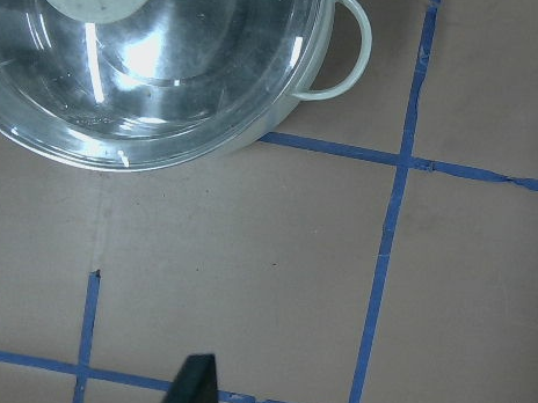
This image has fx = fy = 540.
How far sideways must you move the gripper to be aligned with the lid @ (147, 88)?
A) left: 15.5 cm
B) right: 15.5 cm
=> A
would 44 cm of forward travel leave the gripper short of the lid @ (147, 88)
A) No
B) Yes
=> A
